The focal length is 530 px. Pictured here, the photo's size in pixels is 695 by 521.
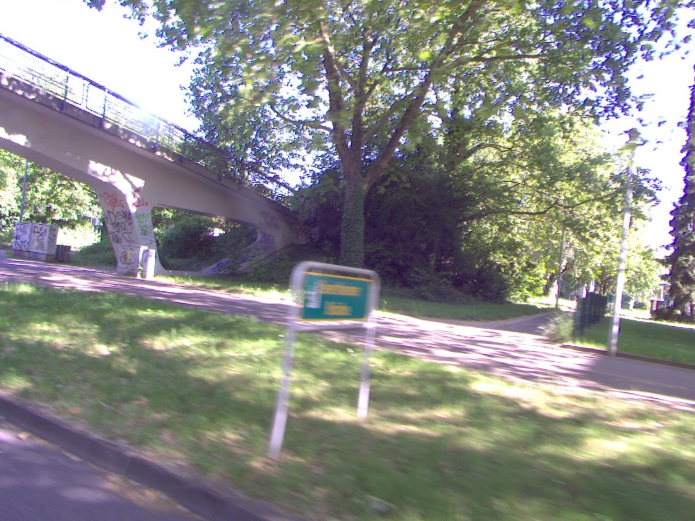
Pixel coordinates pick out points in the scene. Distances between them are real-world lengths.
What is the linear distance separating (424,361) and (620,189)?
68.6 feet

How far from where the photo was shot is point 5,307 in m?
8.95

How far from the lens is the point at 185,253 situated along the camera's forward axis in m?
27.3

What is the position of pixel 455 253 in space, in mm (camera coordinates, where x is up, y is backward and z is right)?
(341, -26323, 5365)

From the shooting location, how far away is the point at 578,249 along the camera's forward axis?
31008mm

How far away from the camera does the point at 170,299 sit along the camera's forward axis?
12781 millimetres

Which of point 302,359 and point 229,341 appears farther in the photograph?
point 229,341

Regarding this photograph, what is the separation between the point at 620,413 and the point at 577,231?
2125 centimetres

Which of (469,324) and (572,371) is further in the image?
(469,324)

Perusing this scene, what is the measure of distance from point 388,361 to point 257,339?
6.59ft

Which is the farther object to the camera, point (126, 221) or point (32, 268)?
point (126, 221)

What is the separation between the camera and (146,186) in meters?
20.3

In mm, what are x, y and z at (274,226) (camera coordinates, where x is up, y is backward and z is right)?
(1623, -27376, -3668)

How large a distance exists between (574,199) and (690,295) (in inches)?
318

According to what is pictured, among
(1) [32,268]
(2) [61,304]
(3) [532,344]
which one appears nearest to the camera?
(2) [61,304]

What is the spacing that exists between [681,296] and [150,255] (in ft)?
92.0

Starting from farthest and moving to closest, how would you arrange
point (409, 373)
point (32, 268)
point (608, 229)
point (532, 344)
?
point (608, 229) → point (32, 268) → point (532, 344) → point (409, 373)

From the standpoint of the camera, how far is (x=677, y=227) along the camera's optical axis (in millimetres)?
28929

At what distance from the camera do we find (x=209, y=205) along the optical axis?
23.2 metres

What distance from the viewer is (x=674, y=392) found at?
300 inches

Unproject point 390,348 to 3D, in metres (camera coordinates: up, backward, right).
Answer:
(-1.44, -8.96, 0.74)

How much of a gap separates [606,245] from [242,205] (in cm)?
1738

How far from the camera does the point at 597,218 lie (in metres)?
30.4
